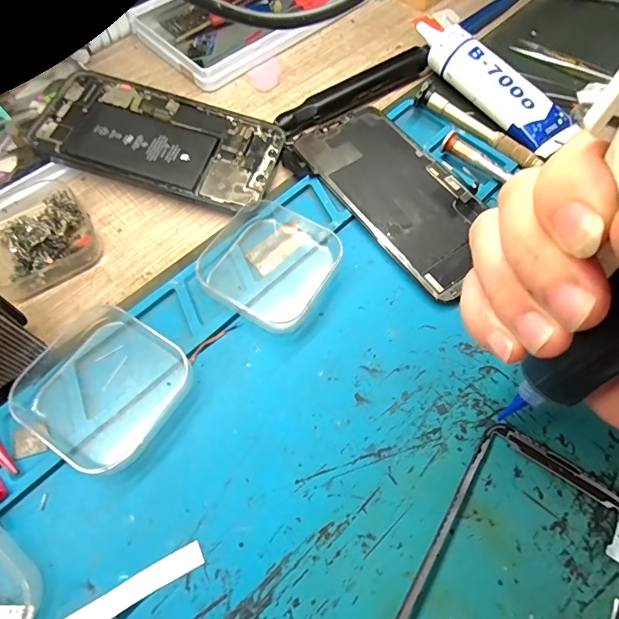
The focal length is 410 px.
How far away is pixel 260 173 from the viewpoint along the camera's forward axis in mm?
253

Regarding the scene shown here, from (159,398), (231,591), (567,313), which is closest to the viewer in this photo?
(567,313)

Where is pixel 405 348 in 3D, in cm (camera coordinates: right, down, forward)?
(4.9, 2.0, 20.9)

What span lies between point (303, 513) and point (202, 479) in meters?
0.046

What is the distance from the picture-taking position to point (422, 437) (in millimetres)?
190

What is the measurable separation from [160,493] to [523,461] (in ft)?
0.529

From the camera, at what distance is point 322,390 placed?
19.9 cm

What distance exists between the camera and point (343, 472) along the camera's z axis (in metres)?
0.183

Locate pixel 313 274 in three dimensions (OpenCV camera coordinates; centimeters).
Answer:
(0.2, -1.9, 21.8)

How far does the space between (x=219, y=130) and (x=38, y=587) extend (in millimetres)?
249

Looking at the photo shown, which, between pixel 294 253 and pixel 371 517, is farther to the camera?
pixel 294 253

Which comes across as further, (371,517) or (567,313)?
(371,517)

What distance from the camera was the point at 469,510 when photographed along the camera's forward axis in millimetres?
176

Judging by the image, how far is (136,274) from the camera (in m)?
0.232

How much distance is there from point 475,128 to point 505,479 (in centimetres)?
21.2

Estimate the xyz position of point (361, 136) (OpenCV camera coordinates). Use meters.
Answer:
(0.034, -0.112, 0.266)

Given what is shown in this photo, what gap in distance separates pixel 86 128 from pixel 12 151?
0.176 ft

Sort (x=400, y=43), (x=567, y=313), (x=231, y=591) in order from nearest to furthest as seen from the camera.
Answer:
1. (x=567, y=313)
2. (x=231, y=591)
3. (x=400, y=43)

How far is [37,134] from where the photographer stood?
0.247m

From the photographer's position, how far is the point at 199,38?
0.320 m

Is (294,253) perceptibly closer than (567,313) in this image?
No

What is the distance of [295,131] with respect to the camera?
27.8 cm

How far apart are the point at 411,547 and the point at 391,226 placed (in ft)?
0.526
